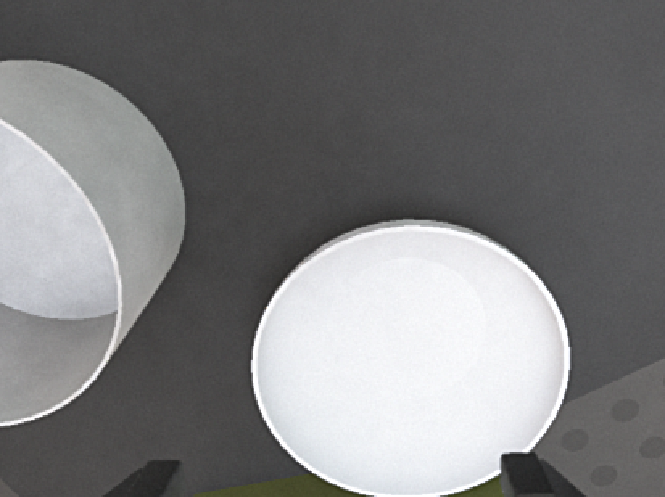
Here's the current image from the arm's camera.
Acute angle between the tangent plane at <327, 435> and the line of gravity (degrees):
33
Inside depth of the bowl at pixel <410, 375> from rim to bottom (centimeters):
3.0
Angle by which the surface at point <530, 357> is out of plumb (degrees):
39
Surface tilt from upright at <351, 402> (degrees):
54
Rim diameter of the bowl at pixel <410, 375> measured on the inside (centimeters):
10.0
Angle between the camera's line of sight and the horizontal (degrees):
69
